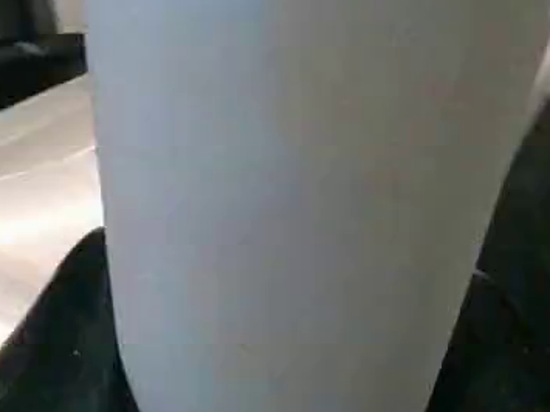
The held leg at (321, 133) appears at a camera distance of 0.052 meters.
Point (6, 397) appears at a camera distance of 0.062 meters.
Between the held leg at (321, 133) and point (338, 211), the distance is 0.008 meters.
The distance from point (6, 397) to point (391, 208) is 0.044 meters.
Along the camera's viewing axis, point (27, 398) is 0.063 meters out.
